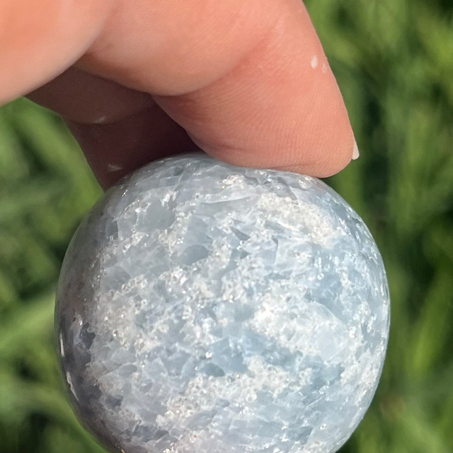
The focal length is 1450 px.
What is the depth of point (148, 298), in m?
0.16
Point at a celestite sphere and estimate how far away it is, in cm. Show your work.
Position in the image: (222, 318)
Endpoints: (63, 268), (379, 368)
Apparent span = √((379 - 63)² + (368 - 268)²) = 331 px
True span ≈ 3.8 cm
Distance = focal length × true span / apparent span = 1450 × 3.8 / 331 = 16.6 cm
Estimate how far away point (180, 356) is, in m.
0.16
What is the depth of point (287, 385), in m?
0.16
